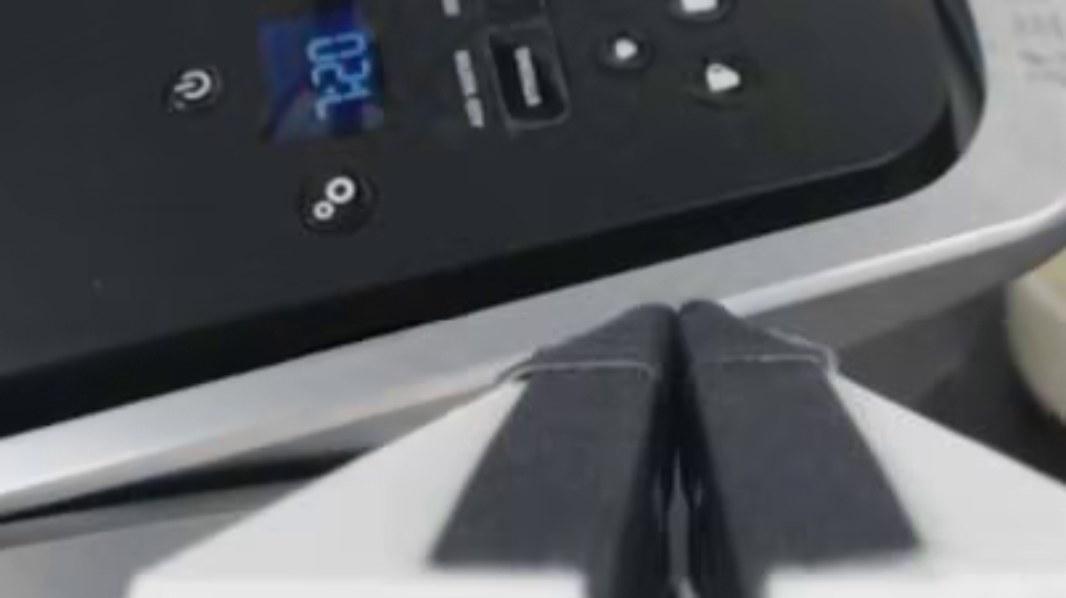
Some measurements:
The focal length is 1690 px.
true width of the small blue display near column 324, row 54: 17mm
